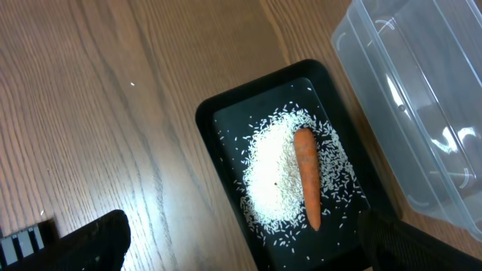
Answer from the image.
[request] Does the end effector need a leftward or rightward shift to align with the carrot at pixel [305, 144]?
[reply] right
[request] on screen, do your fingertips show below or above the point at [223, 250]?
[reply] above
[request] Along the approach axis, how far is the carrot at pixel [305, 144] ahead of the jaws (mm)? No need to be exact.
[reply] 217 mm
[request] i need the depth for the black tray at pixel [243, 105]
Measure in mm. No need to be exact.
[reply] 354 mm
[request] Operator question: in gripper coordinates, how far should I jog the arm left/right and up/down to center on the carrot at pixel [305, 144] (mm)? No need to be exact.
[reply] 83 mm right, then 81 mm down
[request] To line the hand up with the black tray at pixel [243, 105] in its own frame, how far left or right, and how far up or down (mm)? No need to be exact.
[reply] 1 mm right, then 44 mm down
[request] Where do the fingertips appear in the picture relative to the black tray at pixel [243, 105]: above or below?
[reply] below
